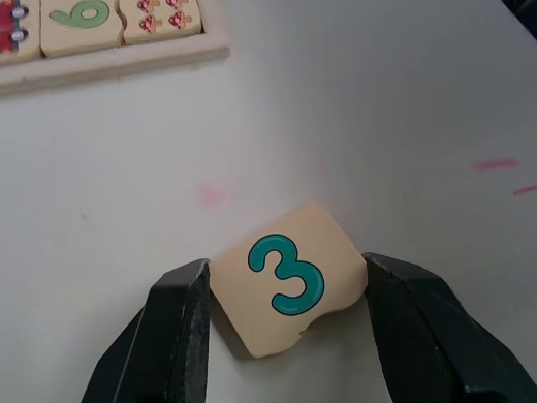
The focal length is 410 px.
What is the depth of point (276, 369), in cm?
9.3
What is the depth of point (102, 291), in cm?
10.1
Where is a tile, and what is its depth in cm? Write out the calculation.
Position in the image: (295, 273)
Opposite edges: (229, 318), (350, 241)
Size in the image = √((350 − 229)² + (318 − 241)²) = 143 px
Real size ≈ 3.7 cm
Distance = focal length × real size ÷ size in the image = 410 × 3.7 ÷ 143 = 10.6 cm
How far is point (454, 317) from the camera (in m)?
0.066
